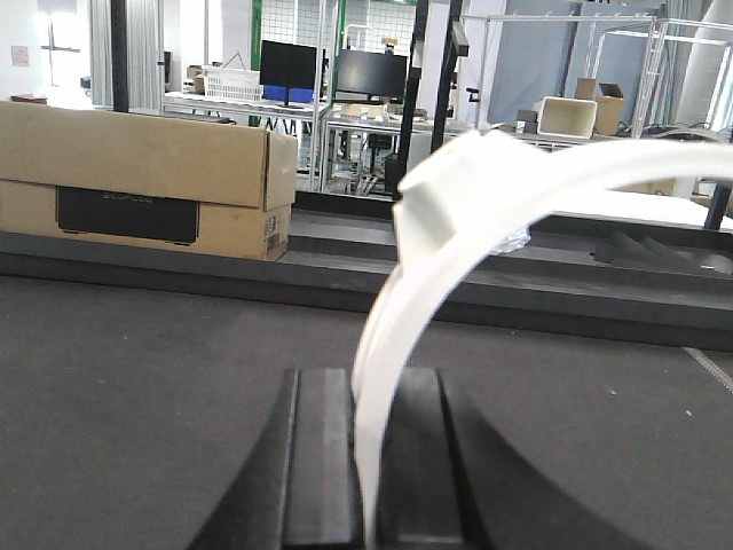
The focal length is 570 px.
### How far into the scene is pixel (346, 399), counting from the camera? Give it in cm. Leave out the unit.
9.3

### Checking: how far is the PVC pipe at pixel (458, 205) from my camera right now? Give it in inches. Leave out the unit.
3.8

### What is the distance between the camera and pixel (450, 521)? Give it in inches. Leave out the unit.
2.9

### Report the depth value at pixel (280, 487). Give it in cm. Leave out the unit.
7.6

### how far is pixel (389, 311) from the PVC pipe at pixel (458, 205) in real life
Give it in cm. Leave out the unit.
2.2

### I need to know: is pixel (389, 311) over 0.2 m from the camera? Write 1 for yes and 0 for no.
0

